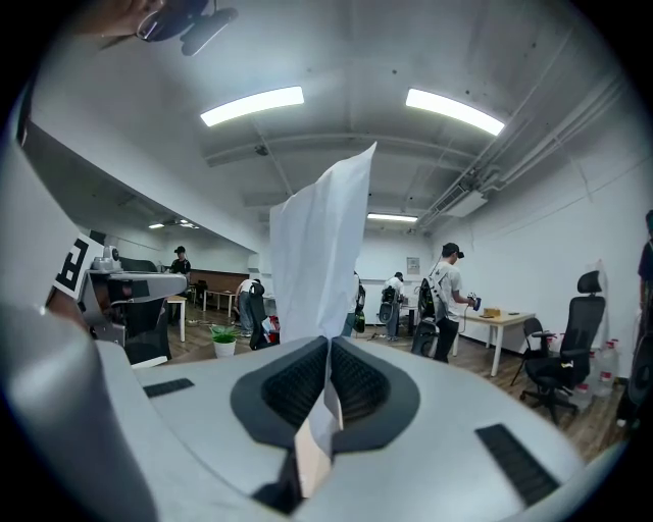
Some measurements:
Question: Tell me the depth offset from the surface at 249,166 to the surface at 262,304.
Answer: -0.83 m

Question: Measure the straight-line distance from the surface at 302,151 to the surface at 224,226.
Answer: 2.40 m

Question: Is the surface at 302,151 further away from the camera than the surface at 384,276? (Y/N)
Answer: N

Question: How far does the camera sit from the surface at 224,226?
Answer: 3.12 m

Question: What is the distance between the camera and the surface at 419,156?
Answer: 2.05 m

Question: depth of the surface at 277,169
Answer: 2.84 m

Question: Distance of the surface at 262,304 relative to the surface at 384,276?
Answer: 3.51 m

